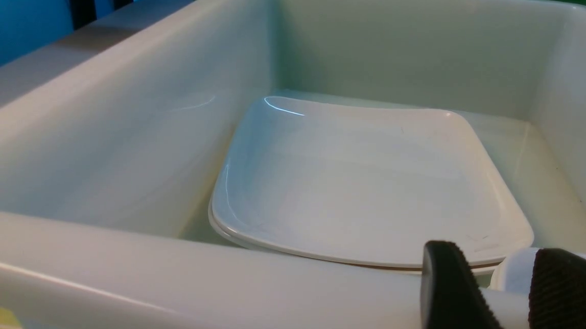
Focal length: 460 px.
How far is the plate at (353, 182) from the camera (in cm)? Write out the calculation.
Real size: about 23.7 cm
Edges: (220, 173), (512, 196)
Size in the image = sqrt((512 - 220)^2 + (196 - 173)^2) = 293 px
Distance = focal length * real size / size in the image = 460 * 23.7 / 293 = 37.2 cm
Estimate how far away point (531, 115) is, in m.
0.573
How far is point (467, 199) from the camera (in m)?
0.388
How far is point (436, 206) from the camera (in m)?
0.379
